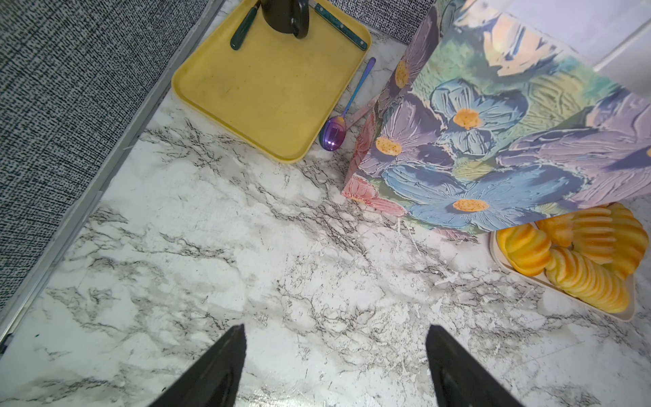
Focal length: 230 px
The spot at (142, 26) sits 34 centimeters from the camera.
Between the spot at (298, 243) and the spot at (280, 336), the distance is 11 centimeters.
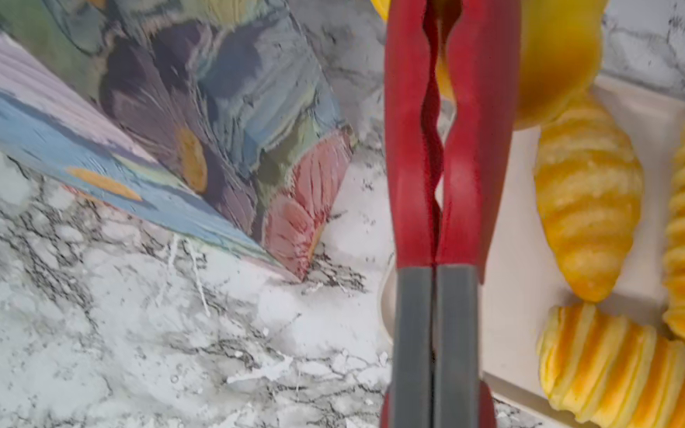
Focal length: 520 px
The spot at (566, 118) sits 33 centimeters from the camera.
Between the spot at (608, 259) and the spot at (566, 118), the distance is 9 centimeters.
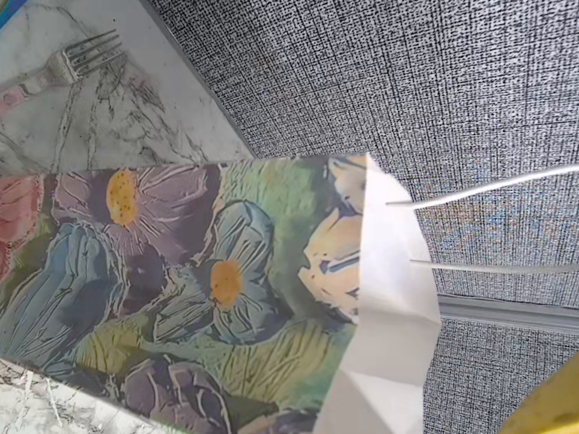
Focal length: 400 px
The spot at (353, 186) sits 14 centimeters from the camera.
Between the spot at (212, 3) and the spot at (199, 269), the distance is 38 centimeters.
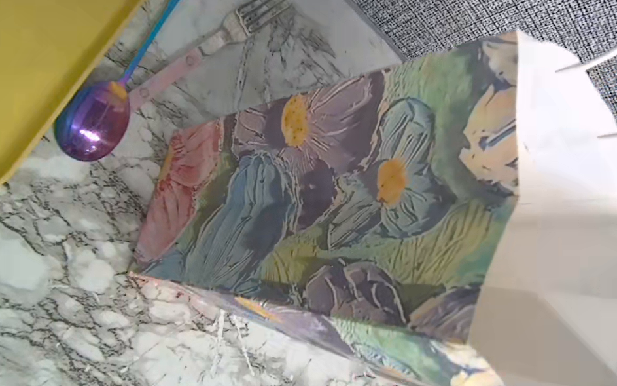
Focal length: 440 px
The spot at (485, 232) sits 14 centimeters from the camera.
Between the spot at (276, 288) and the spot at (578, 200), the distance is 18 centimeters.
